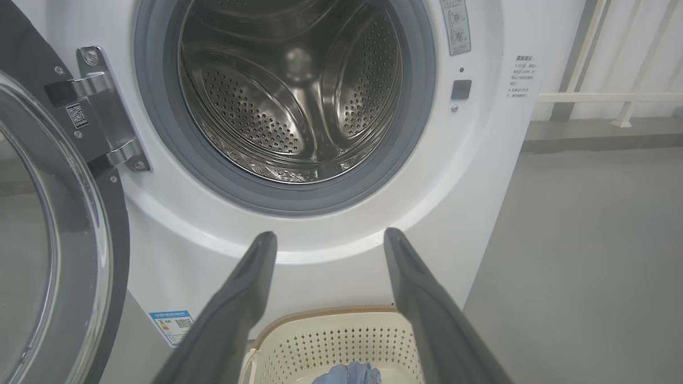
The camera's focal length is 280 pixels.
(1) How far away from the viewer does pixel (41, 215) sit? (in centimetres)
Solution: 19.0 centimetres
(2) How far away from the viewer does the basket at pixel (327, 341) sit? (in centimetres)
Solution: 45.2 centimetres
(3) How far away from the viewer does pixel (528, 261) sit? (in centimetres)
Solution: 66.1 centimetres
